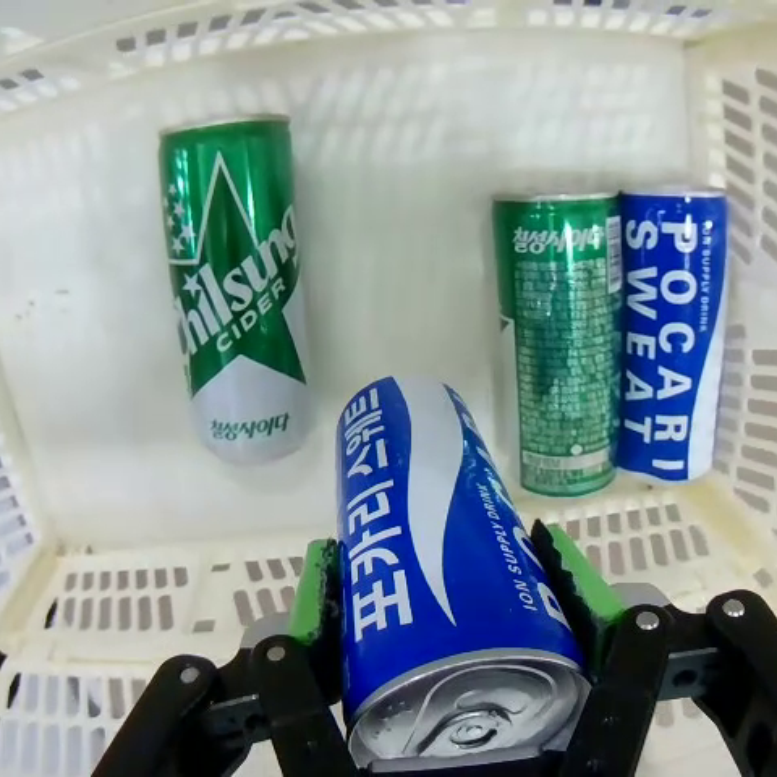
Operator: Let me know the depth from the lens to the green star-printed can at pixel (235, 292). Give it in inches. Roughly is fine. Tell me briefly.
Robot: It's roughly 8 inches from the lens.
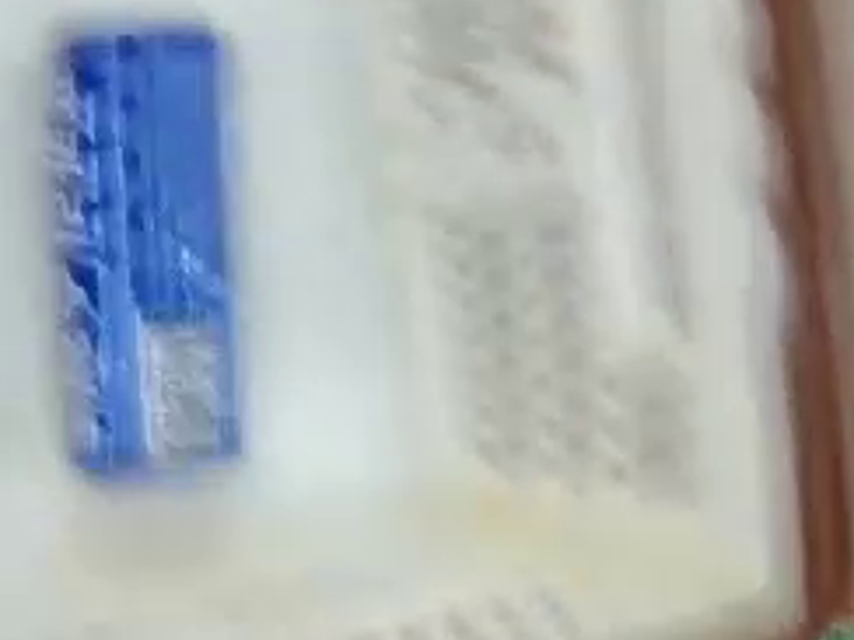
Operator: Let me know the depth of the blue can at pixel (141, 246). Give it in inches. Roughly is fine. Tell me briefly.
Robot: It's roughly 14 inches from the lens.
